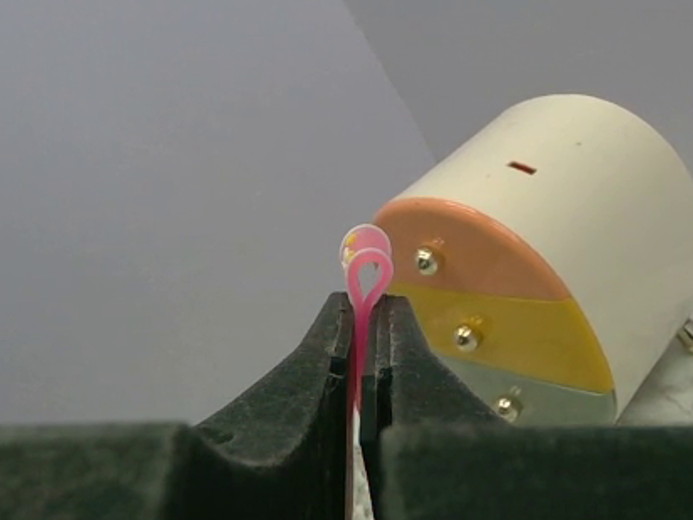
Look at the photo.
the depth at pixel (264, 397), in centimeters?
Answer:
9.1
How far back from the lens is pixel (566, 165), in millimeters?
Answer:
460
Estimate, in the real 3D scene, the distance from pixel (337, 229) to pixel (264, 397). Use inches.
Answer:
30.1
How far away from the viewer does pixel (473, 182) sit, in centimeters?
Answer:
46.6
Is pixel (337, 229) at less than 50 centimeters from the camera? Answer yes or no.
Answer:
no
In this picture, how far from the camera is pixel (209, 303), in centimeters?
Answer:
77.3
